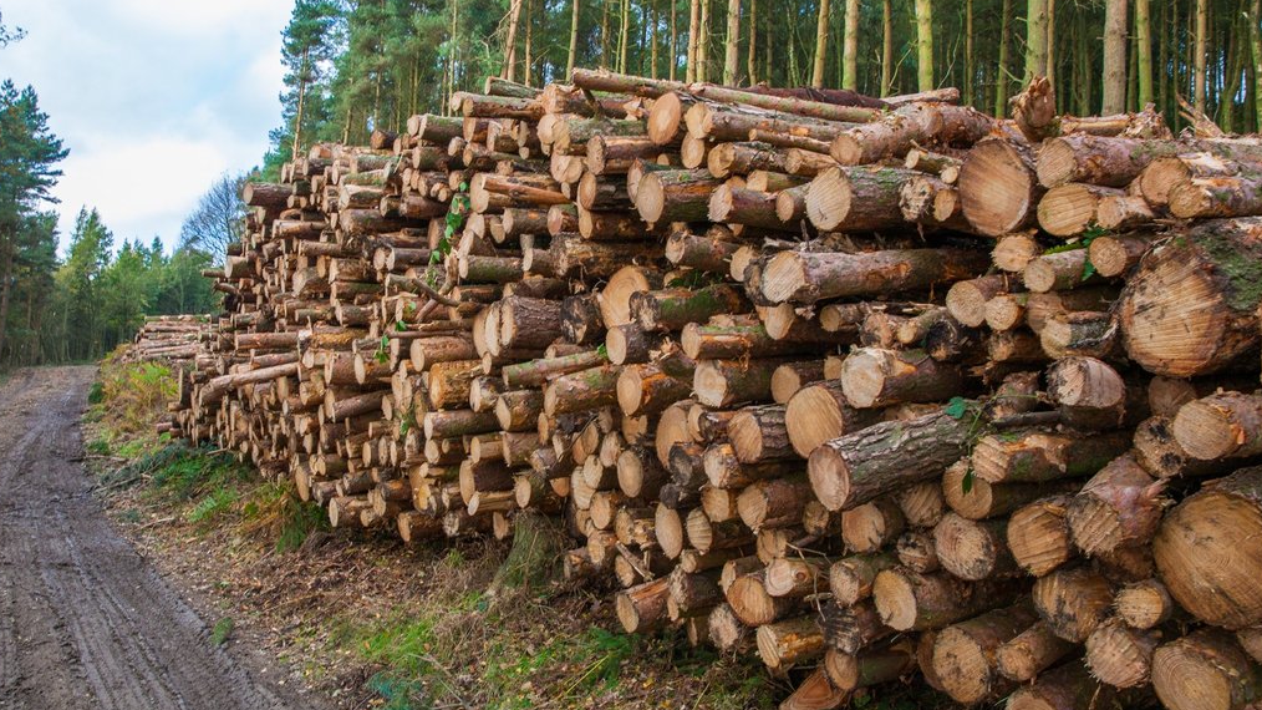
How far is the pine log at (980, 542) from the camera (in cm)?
312.7
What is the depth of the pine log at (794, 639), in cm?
379.3
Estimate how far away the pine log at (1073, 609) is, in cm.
284.6
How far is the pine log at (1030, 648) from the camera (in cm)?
300.0
